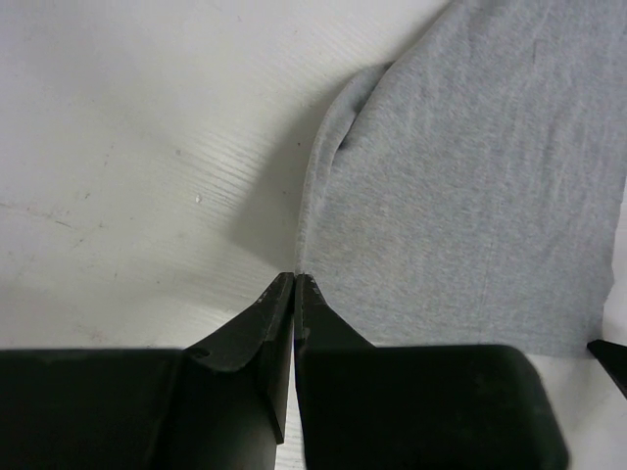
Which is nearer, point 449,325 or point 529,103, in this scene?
point 449,325

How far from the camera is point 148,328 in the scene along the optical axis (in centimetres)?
18.8

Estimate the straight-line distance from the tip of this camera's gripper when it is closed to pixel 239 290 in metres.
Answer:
0.067

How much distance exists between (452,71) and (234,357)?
0.869 ft

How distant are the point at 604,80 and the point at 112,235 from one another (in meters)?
0.436

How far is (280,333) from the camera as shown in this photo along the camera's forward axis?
0.305 ft

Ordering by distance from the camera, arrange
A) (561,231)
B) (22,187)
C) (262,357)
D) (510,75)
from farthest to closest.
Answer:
1. (561,231)
2. (510,75)
3. (22,187)
4. (262,357)

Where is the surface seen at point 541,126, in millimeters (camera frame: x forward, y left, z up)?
(316, -197, 95)

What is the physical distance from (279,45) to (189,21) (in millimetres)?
49

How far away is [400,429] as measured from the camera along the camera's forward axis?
0.029 meters

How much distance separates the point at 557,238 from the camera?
1.093ft

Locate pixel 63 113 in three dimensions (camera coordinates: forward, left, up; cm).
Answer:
(16.8, 10.8, 5.7)

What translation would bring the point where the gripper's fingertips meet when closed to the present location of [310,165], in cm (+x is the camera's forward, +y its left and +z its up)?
(5.9, -0.7, 5.7)

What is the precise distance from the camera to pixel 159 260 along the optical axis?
18.9cm

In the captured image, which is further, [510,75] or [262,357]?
[510,75]

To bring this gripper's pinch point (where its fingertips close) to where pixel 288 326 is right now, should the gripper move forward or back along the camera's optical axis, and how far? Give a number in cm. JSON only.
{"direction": "back", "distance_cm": 4.4}

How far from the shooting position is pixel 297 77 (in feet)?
0.710

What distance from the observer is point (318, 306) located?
10.4 cm

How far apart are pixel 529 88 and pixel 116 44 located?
0.992ft

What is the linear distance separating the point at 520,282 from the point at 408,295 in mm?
121

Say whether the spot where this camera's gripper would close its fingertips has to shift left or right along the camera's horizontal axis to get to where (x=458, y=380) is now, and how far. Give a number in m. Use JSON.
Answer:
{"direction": "right", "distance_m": 0.017}

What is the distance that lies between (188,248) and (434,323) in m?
0.176

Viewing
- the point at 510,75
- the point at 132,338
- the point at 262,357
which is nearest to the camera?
the point at 262,357

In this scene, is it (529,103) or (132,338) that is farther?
(529,103)

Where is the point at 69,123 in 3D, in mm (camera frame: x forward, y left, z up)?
(169, 106, 52)

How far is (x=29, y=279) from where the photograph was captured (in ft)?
0.542

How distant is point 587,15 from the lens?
1.104 ft
